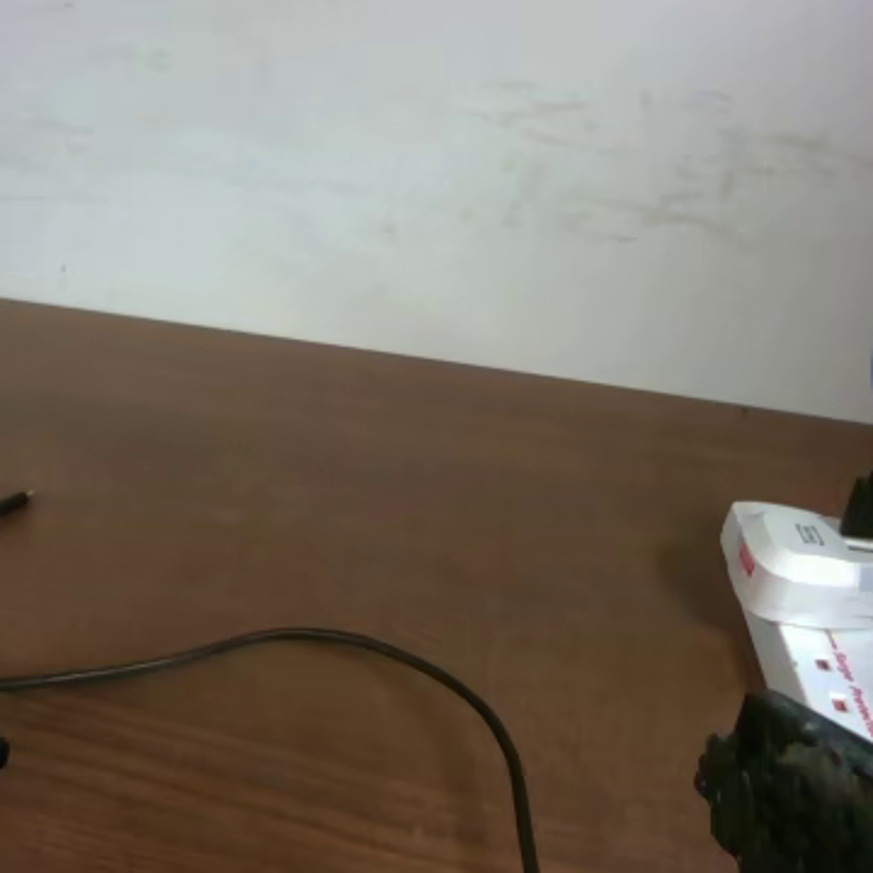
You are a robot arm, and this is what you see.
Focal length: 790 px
What is the fingertip distance to the white adapter @ (828, 590), in centimeters?

31.0 cm

